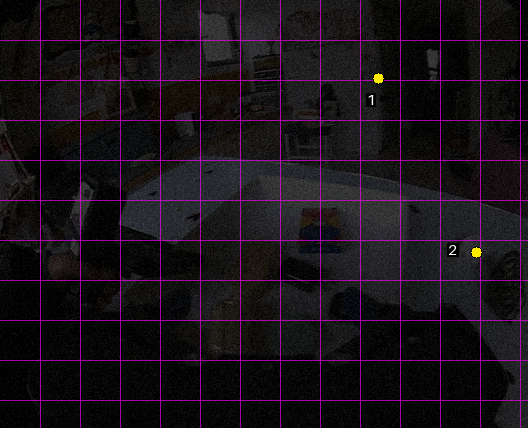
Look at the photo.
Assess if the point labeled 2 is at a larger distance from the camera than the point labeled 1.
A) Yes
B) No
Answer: B)
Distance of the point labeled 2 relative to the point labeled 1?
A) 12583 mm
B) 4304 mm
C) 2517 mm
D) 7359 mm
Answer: C)
